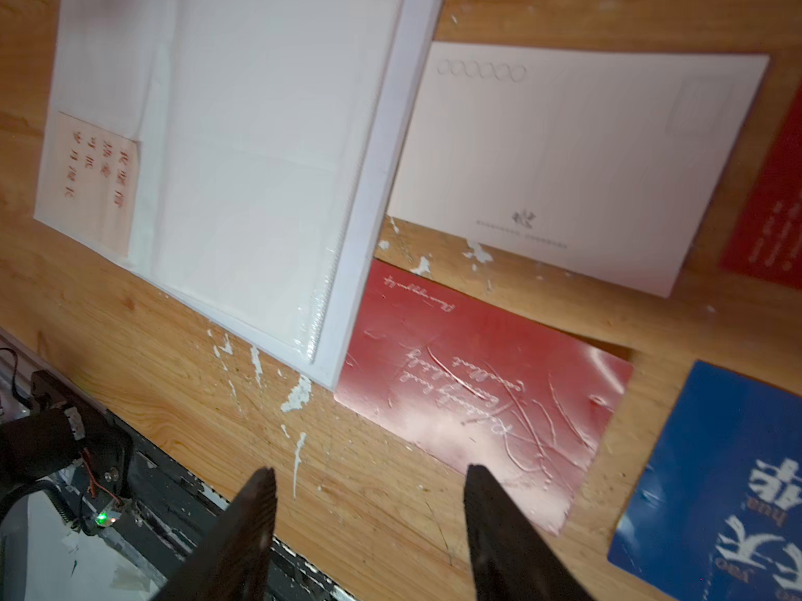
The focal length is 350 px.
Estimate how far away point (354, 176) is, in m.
0.223
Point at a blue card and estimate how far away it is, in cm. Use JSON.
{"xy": [758, 485], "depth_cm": 14.7}
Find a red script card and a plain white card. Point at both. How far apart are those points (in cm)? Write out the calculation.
Red script card: at (483, 388), depth: about 19.6 cm
Plain white card: at (575, 162), depth: about 17.0 cm
Gap across the image: about 11.6 cm
Depth gap = 19.6 - 17.0 = 2.6 cm
Straight-line distance = sqrt(gap across the image^2 + depth gap^2) = sqrt(11.6^2 + 2.6^2) = 11.9 cm
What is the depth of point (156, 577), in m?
0.348
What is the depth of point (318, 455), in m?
0.250
